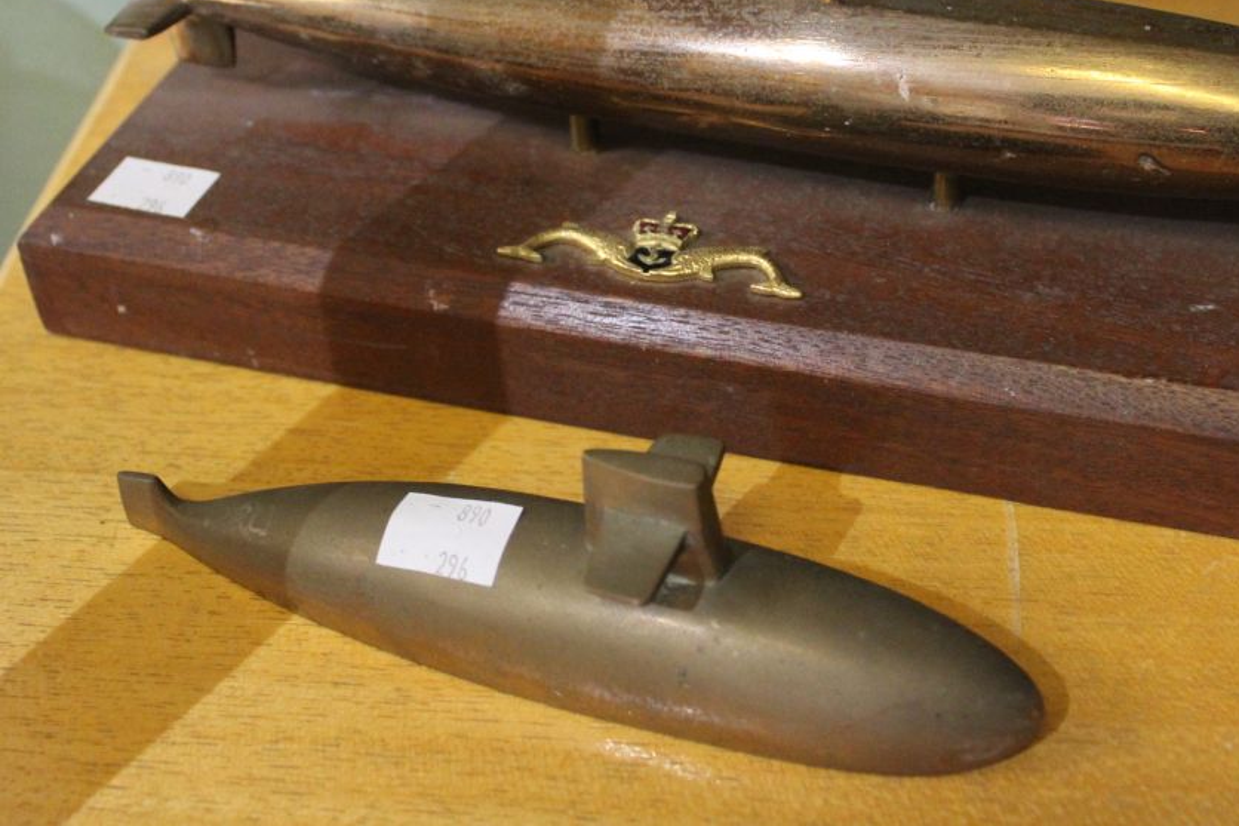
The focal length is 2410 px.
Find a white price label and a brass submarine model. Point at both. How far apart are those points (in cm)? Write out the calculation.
White price label: pixel (448, 537), depth: about 44.4 cm
Brass submarine model: pixel (802, 43), depth: about 48.3 cm
Offset in the image plane: about 11.6 cm
Depth offset = 48.3 - 44.4 = 3.9 cm
Distance = sqrt(offset in the image plane^2 + depth offset^2) = sqrt(11.6^2 + 3.9^2) = 12.2 cm
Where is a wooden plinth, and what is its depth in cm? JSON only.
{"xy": [809, 378], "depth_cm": 47.3}
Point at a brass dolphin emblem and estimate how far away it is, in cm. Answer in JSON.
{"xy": [658, 252], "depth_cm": 49.3}
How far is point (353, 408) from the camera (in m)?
0.516
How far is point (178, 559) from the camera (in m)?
0.483
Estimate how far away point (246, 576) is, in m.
0.466
